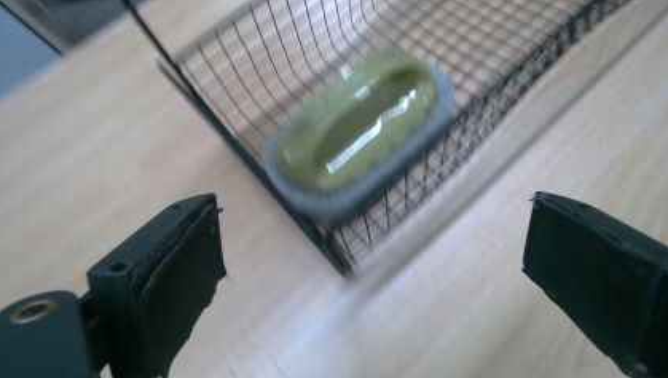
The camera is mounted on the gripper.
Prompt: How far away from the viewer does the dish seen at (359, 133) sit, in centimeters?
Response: Around 20.5 centimeters

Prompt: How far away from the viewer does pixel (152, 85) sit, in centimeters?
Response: Around 31.4 centimeters

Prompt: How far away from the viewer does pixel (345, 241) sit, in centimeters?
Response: Around 21.4 centimeters

